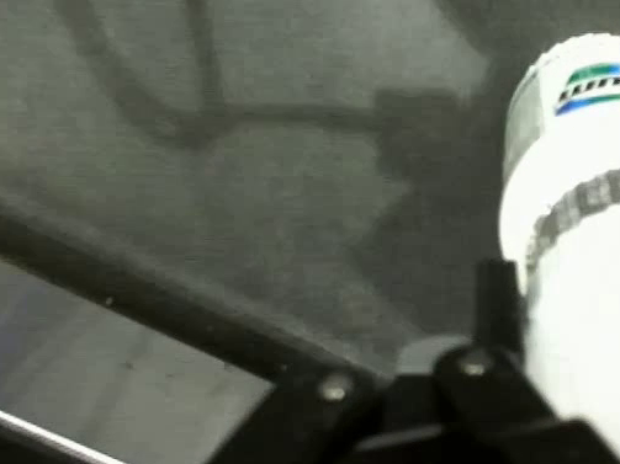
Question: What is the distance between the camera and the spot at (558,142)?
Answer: Roughly 17.9 centimetres.

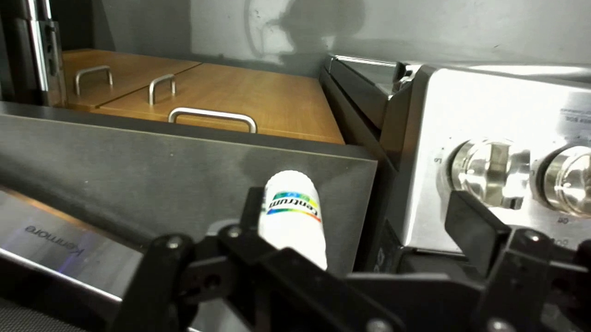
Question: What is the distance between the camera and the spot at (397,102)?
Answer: Roughly 31.3 centimetres.

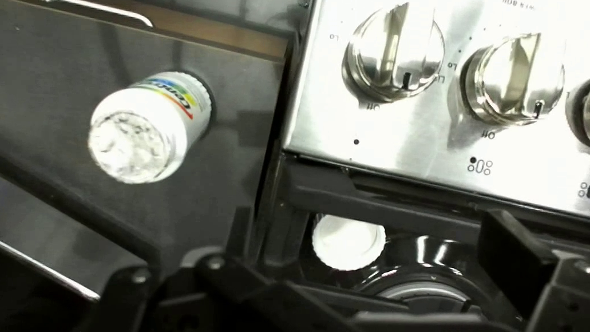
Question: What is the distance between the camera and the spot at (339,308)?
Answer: Roughly 27.5 centimetres.

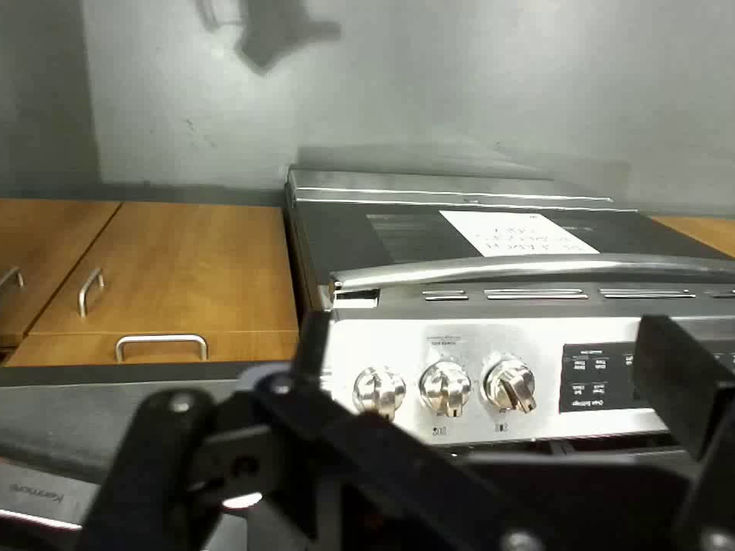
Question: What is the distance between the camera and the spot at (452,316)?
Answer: Roughly 58.3 centimetres.

